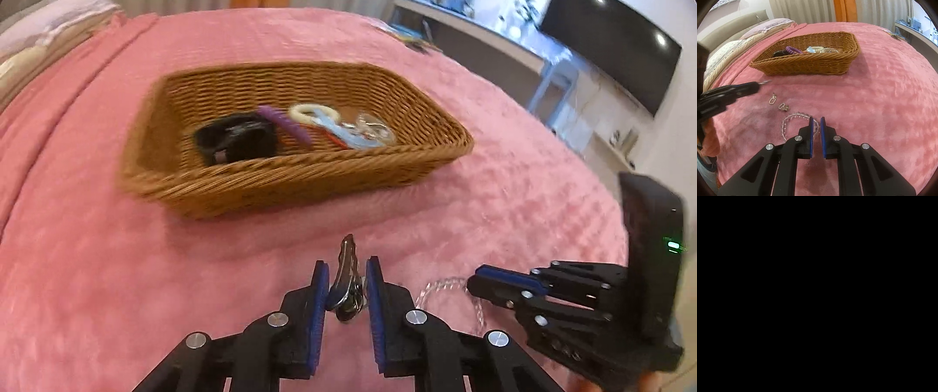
How far off is the pink blanket @ (877, 98) from whoever took this picture (centimeters)?
14 cm

Give an estimate of the distance between the pink blanket @ (877, 98) and the basket @ (805, 63). Report lengths in centimeters.
15 cm

what depth is the basket @ (805, 63) at
Report lengths in centimeters.
17 cm

Depth to the spot at (790, 124), please. Report lengths in centimeters.
14 cm

